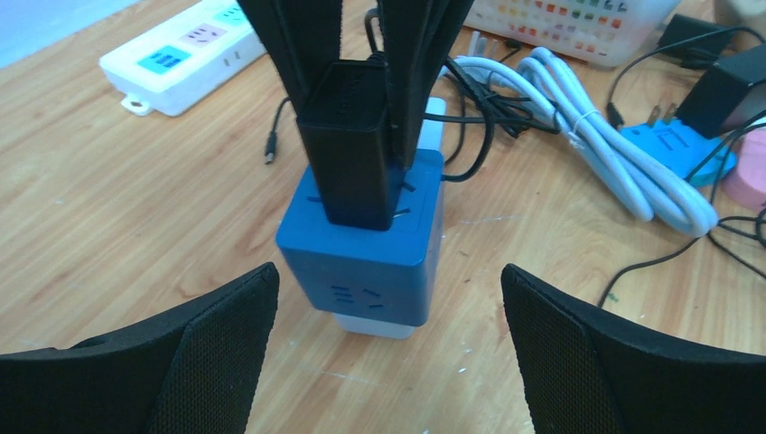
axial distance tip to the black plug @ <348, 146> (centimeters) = 0.8
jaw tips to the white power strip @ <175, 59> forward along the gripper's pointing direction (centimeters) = 22.1
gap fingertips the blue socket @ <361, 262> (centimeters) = 1.5
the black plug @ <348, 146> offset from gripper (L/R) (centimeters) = left: 1.2
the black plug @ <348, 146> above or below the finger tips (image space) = above
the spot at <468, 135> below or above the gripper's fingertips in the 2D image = above
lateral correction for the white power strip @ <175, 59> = left
